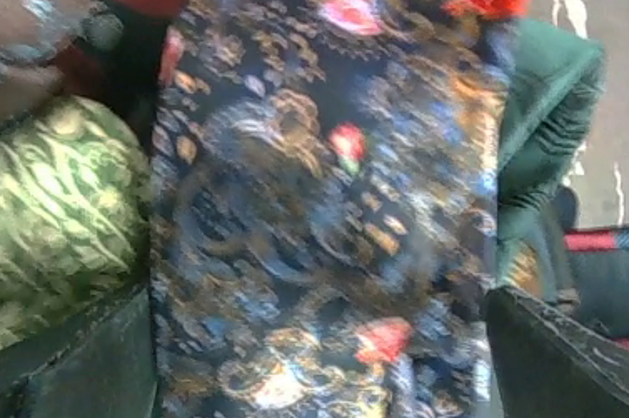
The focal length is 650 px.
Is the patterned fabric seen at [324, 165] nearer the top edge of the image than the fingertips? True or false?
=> True.
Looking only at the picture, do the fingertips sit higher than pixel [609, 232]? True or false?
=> False.
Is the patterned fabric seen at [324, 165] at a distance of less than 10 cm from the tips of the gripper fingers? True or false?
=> True.
